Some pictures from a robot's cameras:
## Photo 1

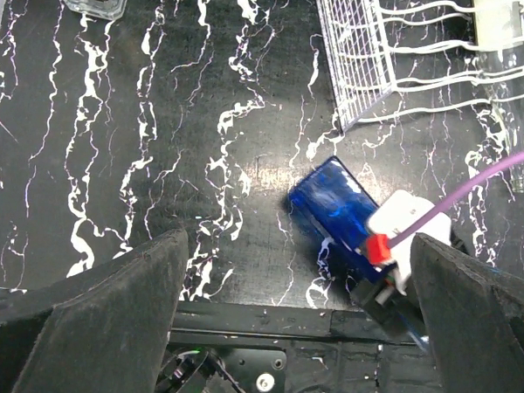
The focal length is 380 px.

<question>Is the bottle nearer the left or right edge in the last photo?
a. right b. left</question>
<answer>b.</answer>
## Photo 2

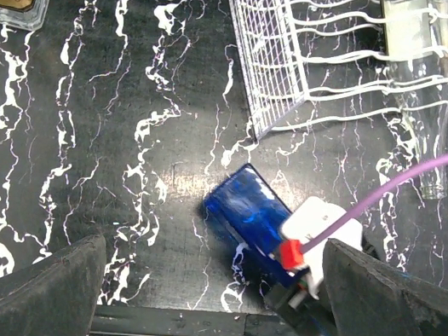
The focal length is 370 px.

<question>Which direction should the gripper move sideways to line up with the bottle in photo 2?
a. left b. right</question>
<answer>a.</answer>
